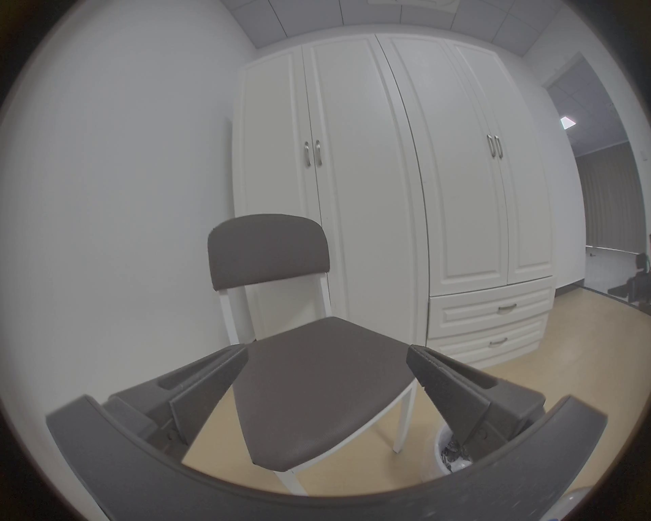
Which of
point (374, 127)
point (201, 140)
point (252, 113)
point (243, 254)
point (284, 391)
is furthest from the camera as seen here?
point (201, 140)

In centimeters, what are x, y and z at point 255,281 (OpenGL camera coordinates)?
(-19.9, -5.8, -48.2)

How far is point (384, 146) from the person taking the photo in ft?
1.902

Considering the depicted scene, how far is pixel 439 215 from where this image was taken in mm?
579

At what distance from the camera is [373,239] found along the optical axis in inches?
25.20

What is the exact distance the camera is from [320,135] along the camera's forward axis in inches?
24.27

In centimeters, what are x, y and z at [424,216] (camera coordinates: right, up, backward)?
(37.1, 16.7, -59.1)

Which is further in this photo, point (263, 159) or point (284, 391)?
point (263, 159)

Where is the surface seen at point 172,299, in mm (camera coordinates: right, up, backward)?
(-631, -159, -573)

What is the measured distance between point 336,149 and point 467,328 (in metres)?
0.915

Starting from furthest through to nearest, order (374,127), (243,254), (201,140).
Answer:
(201,140), (374,127), (243,254)

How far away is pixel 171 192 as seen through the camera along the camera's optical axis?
1.923 ft

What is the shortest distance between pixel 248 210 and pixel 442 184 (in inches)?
31.54

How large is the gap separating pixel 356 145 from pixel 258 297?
76.3 cm

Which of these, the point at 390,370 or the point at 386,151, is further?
the point at 386,151

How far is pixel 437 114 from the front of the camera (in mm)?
511

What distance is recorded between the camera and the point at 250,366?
34.8cm

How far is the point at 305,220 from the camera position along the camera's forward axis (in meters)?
0.590

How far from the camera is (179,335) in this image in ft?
1.892

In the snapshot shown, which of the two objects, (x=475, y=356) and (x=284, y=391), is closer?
(x=284, y=391)

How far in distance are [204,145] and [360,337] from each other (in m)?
1.181

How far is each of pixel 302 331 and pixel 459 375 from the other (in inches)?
20.10

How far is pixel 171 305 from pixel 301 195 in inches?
27.68
